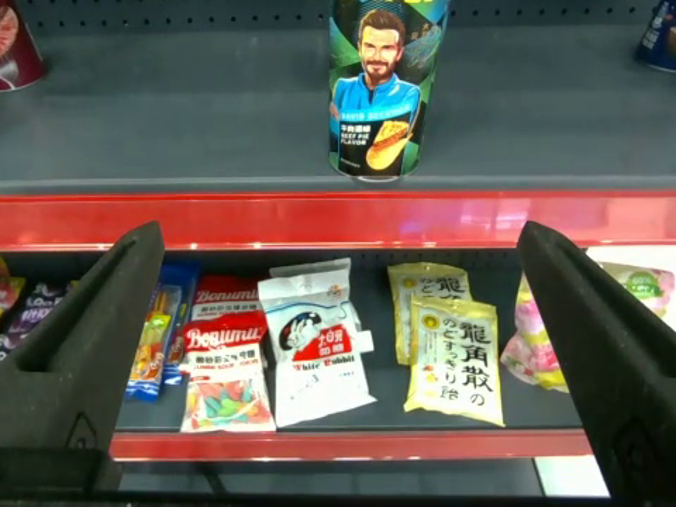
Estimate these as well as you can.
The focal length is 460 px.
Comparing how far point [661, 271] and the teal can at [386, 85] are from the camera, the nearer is the teal can at [386, 85].
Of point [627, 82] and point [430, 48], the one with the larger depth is point [627, 82].
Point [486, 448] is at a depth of 26.2 inches.
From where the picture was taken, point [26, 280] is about 30.1 inches away.
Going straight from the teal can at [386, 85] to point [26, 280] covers 30.3 inches.
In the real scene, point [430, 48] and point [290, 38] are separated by 11.7 inches, point to point.
